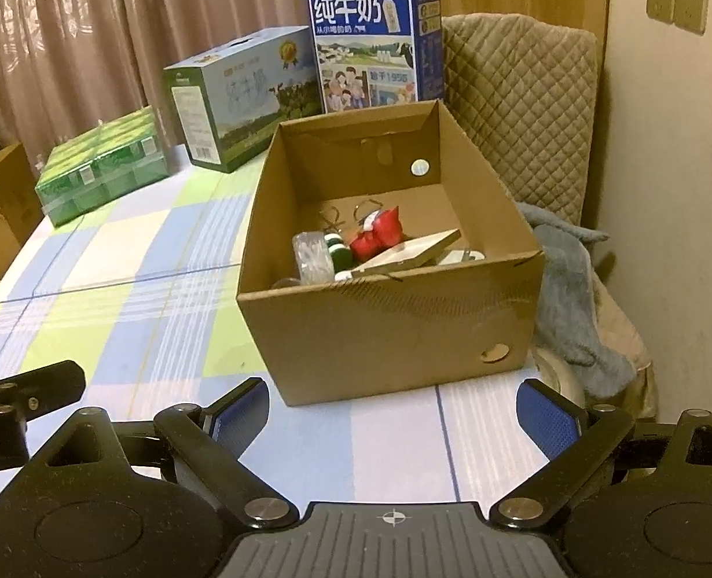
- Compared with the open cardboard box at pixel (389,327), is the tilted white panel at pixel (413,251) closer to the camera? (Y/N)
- N.
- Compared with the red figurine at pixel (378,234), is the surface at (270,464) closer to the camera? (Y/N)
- Y.
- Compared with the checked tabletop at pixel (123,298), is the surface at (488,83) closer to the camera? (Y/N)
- N.
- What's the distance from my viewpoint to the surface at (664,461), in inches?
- 2.3 inches.
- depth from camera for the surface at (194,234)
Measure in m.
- 0.596 meters.
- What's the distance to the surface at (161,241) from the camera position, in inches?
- 23.6 inches.
